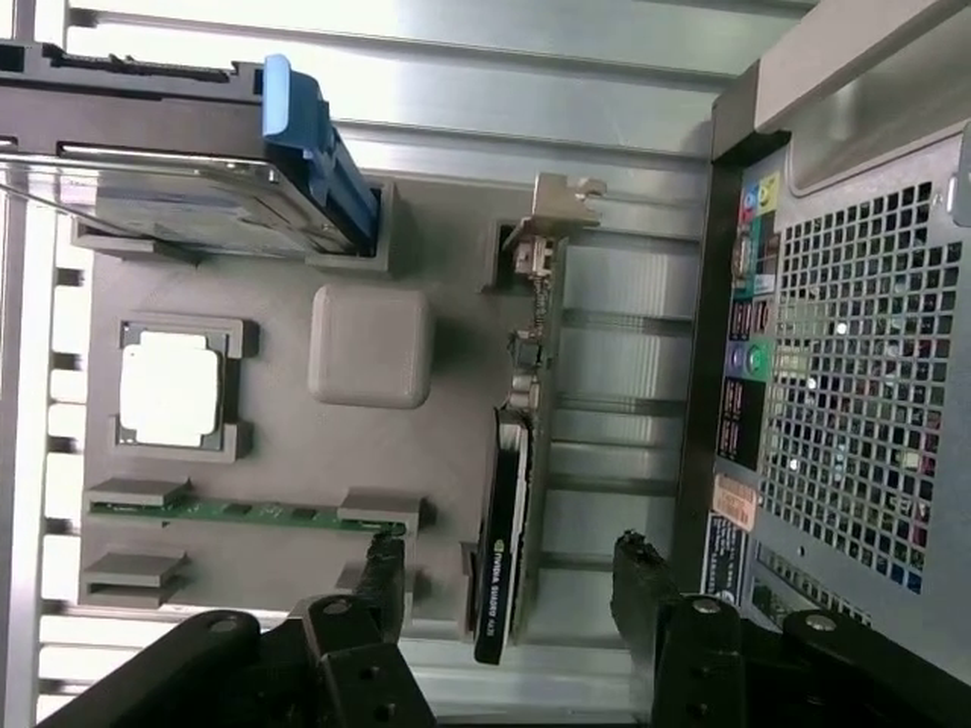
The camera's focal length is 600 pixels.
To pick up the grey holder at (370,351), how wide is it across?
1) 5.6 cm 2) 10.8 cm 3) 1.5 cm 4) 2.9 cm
4
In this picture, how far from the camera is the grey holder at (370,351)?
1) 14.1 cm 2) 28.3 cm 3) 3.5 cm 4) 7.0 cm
1
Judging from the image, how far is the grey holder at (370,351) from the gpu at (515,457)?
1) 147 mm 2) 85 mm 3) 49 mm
2
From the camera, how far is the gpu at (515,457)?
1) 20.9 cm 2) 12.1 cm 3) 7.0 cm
1
